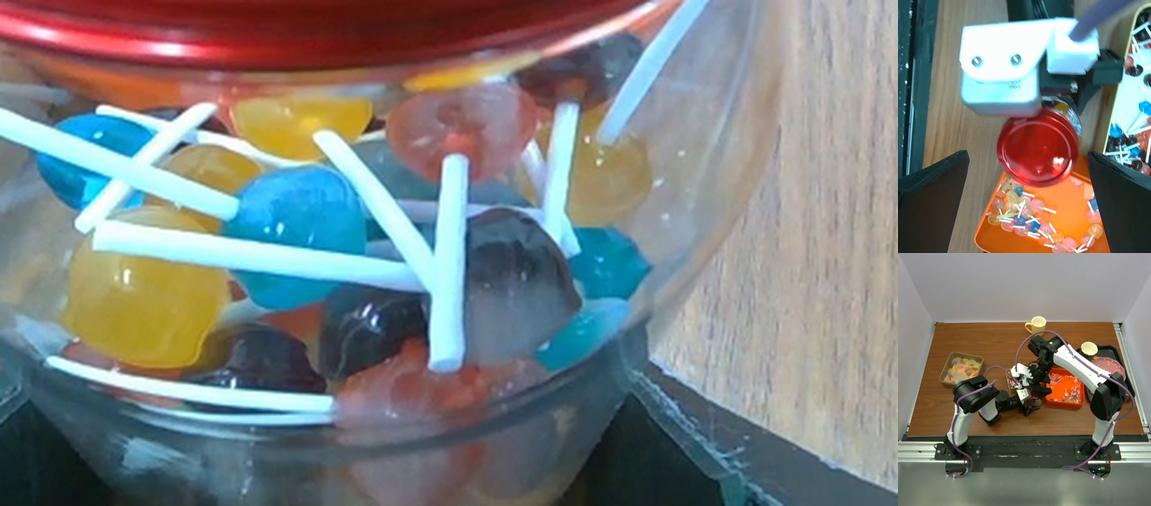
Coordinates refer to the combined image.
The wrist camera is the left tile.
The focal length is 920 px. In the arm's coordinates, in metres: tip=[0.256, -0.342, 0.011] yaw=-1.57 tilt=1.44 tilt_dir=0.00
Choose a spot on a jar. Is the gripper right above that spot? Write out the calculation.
Jar: pixel (316, 328)
Spot straight below the gripper: (353, 364)
Offset right in the picture ≈ 0.003 m
Offset up in the picture ≈ -0.031 m (measured in the arm's xy plane; from this camera angle, the point appears above the landing spot)
Picture right, in the arm's axes = (cos(yaw), sin(yaw)) = (cos(-1.57), sin(-1.57)) = (0.001, -1.000)
Picture up, in the arm's axes = (-sin(yaw), cos(yaw)) = (1.000, 0.001)
Move = offset right × picture right + offset up × picture up = 0.003 × (0.001, -1.000) + (-0.031) × (1.000, 0.001) = (-0.031, -0.003) m
Target = tip + move = (0.256, -0.342) + (-0.031, -0.003) = (0.225, -0.345) m
Distance to move = √((-0.031)² + (-0.003)²) = 0.031 m
Lined up (within 0.02 m)? 0.031 ≥ 0.02, so no
